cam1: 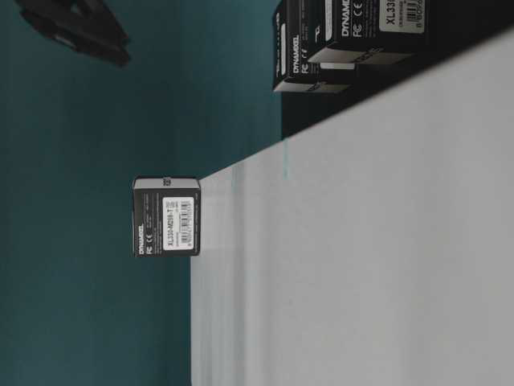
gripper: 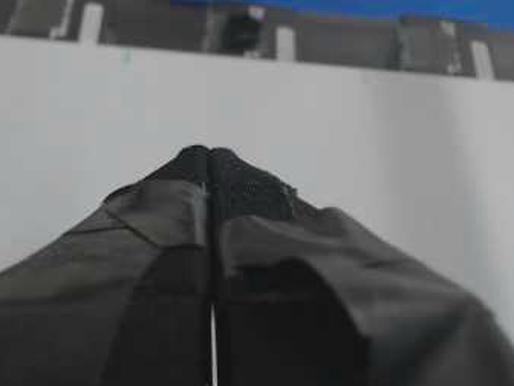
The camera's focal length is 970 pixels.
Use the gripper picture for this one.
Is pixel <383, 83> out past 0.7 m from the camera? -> Nope
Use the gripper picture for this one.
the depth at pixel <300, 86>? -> Its depth is about 0.391 m.
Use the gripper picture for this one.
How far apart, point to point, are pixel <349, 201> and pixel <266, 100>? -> Estimated: 0.060 m.
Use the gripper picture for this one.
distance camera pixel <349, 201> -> About 0.345 m.
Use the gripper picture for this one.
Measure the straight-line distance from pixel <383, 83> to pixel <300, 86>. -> I'd say 0.035 m.
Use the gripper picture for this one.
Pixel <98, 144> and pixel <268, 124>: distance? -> ~0.066 m
